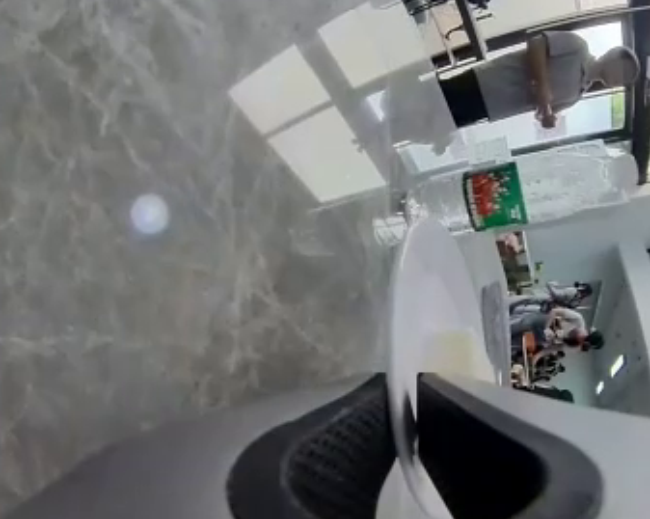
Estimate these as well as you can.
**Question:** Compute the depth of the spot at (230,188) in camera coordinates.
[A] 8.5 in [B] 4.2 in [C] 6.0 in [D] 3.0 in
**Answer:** C

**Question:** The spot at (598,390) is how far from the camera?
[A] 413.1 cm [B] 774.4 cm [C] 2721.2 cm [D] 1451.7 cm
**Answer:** A

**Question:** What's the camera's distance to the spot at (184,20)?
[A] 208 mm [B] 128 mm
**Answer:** B

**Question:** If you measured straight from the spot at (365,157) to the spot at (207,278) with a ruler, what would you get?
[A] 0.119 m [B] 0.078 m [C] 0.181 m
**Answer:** C

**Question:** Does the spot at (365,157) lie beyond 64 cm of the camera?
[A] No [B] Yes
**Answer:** A

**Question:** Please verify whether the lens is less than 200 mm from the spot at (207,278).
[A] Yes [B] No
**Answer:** A

